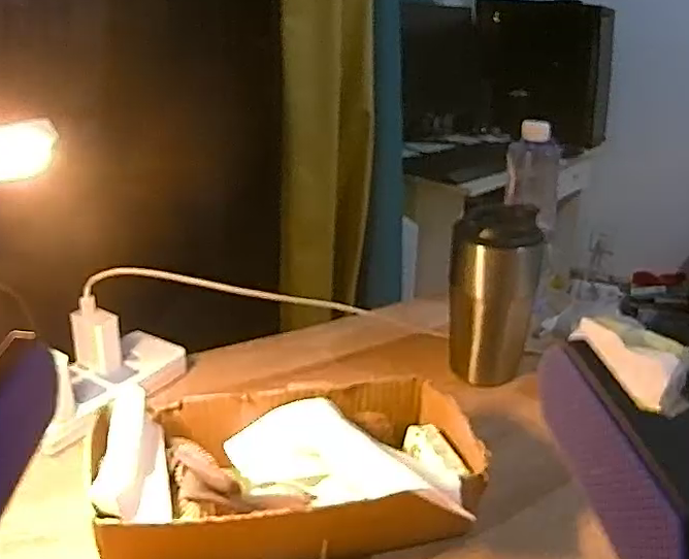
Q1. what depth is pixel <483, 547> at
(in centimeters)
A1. 42.3 cm or so.

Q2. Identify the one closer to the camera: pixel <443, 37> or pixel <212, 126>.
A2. Pixel <212, 126> is closest.

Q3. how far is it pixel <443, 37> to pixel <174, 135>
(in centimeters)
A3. 98.6 cm

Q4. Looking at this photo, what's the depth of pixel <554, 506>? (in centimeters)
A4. Its depth is about 45.6 cm.

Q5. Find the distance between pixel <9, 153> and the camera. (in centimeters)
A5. 31.9 cm, roughly.

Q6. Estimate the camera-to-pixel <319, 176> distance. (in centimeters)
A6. I'd estimate 112.5 cm.

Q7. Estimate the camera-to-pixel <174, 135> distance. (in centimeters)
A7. The depth is 106.3 cm.

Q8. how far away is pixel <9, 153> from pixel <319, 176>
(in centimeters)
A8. Just about 82.7 cm.

